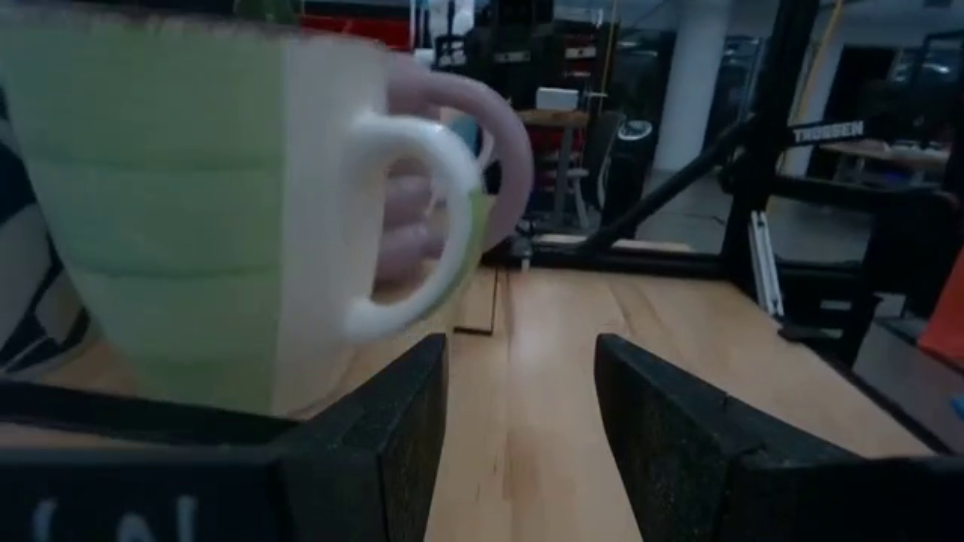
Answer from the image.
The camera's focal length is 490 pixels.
To be level with the white handle at (464, 184), the gripper must still advance 0.017 metres.
Measured from the fingertips, the green mug at (166, 226) is 0.084 metres away.
The horizontal offset in the image from the tool tip to the white handle at (464, 184) is 0.015 metres to the left.
In the tool frame, the up-or-down offset from the tool line to the white handle at (464, 184) is 0.036 metres up.
